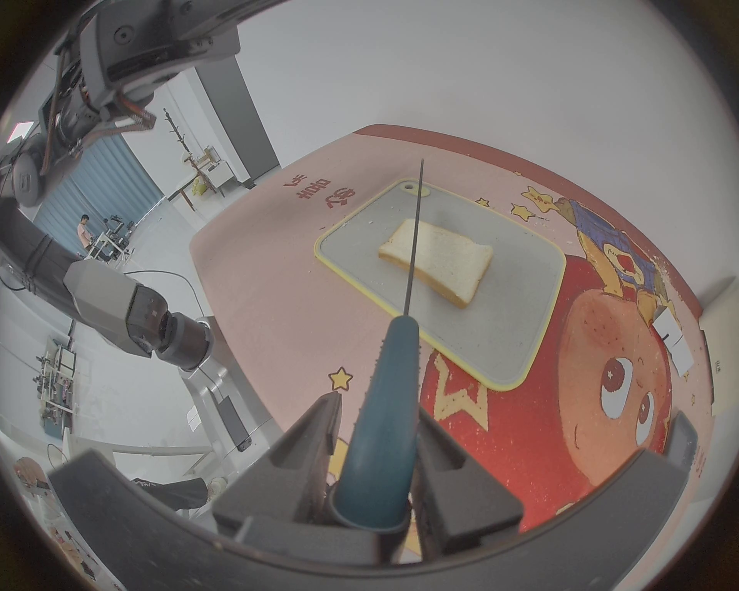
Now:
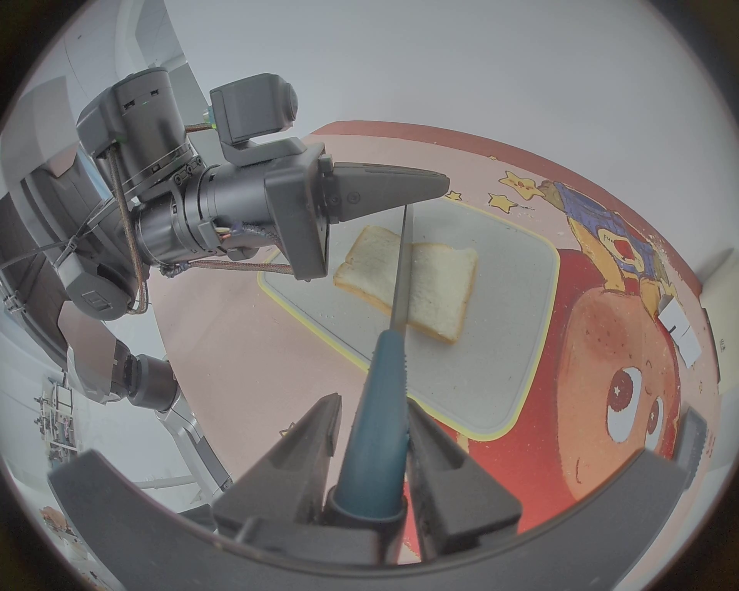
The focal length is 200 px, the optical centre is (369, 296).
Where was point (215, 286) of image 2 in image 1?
[266, 252]
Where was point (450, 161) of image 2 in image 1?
[480, 172]
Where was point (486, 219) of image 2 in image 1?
[507, 223]
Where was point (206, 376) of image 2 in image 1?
[253, 326]
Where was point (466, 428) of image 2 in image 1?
[485, 377]
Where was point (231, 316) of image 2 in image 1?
[283, 277]
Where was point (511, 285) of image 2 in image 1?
[524, 275]
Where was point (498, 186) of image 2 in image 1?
[520, 198]
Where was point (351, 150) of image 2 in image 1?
[393, 152]
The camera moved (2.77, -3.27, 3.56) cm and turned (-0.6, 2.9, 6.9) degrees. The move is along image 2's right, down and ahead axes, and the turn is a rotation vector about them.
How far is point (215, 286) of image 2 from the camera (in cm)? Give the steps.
Same point in image 1: (266, 252)
Lens distortion: too large to triangulate
Depth ≈ 20.3 cm
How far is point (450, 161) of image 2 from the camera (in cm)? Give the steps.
Same point in image 1: (480, 172)
Lens distortion: too large to triangulate
Depth ≈ 25.5 cm
